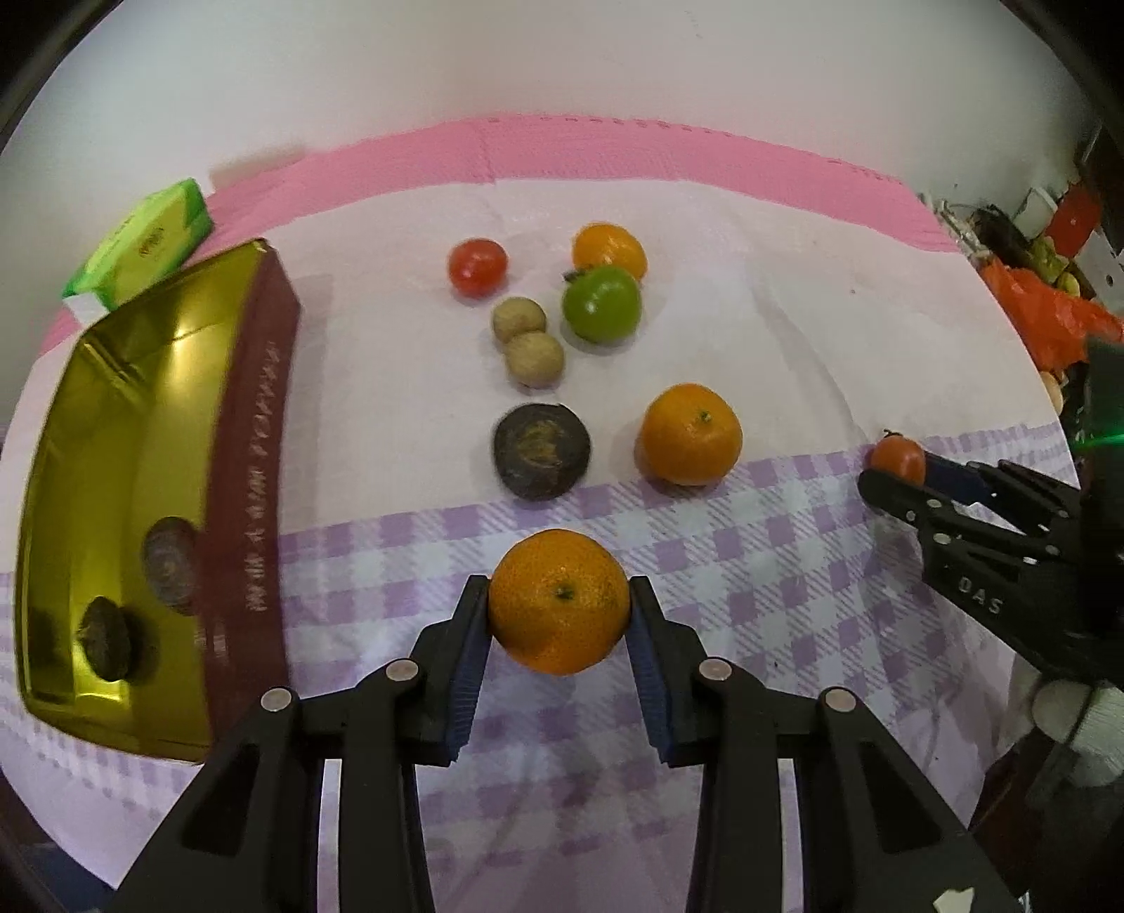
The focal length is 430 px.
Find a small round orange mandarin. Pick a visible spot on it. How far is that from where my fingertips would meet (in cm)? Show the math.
Where the fingertips would meet: pixel (558, 590), depth ≈ 13.1 cm
Small round orange mandarin: pixel (559, 601), depth ≈ 9.7 cm
Ahead = object depth − fingertip depth = 9.7 − 13.1 = -3.4 cm
Right of the fingertips ≈ 0.0 cm
Down from the fingertips ≈ -0.6 cm
Distance = √(ahead² + right² + down²) = √((-3.4)² + 0.0² + (-0.6)²) = 3.5 cm
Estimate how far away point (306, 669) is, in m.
0.131
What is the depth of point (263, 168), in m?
0.282
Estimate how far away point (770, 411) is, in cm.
19.2
